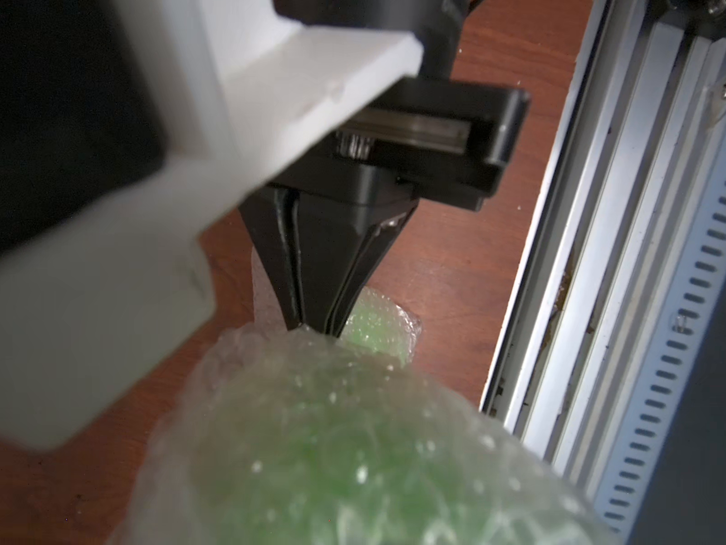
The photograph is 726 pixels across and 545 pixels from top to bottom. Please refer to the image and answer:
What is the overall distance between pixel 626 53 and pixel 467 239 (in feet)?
0.50

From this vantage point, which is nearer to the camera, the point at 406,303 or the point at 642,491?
the point at 406,303

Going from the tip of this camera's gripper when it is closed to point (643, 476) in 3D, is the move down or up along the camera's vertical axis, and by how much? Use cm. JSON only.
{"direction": "down", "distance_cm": 9.6}

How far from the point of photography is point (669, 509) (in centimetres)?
25.6

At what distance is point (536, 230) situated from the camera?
0.772 ft

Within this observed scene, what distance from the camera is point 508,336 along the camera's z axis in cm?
24.1

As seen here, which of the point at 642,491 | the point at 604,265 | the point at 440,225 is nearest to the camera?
the point at 440,225

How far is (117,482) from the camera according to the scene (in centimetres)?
19.7

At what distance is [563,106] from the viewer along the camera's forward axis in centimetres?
21.1

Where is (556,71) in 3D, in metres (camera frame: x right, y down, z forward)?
(0.124, -0.121, 0.208)

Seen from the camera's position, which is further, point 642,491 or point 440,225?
point 642,491

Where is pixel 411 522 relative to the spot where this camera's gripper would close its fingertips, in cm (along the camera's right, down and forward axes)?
(1.4, -1.9, -5.1)

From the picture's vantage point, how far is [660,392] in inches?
9.62

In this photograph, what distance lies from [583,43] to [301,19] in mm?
239

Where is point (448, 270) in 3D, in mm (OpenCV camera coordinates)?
(58, -1, 213)

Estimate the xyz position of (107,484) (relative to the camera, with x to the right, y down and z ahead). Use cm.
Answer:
(-17.8, 13.8, 19.6)

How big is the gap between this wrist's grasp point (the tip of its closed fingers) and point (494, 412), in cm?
19.2

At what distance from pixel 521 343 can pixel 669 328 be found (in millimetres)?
108

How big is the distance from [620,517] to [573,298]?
17.4 cm

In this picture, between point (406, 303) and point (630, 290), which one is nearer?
point (406, 303)

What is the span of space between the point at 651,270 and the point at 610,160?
80 mm

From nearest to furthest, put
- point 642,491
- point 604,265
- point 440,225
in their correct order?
point 440,225
point 604,265
point 642,491

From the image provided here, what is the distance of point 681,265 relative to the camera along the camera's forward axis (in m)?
0.23

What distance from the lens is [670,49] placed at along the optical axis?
217 mm

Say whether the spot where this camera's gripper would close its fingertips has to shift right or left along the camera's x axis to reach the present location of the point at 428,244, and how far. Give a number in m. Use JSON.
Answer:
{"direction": "right", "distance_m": 0.050}

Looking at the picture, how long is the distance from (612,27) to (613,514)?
0.33 metres

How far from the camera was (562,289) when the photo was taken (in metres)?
0.23
